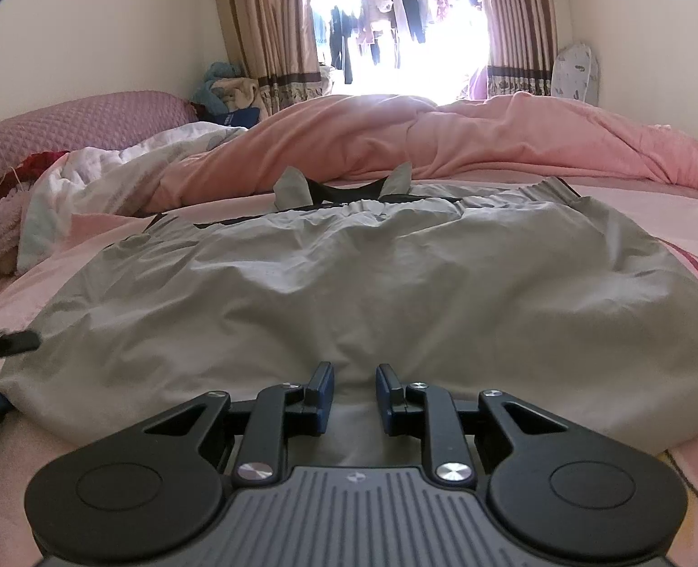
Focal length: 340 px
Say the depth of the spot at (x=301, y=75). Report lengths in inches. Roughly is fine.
77 in.
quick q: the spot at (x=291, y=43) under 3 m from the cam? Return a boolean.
True
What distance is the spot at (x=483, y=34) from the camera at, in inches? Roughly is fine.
70 in.
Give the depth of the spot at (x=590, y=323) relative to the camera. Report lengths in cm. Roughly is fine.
14 cm.
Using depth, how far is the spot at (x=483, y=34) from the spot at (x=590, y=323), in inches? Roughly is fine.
102 in.
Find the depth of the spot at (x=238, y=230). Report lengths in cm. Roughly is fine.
24 cm.
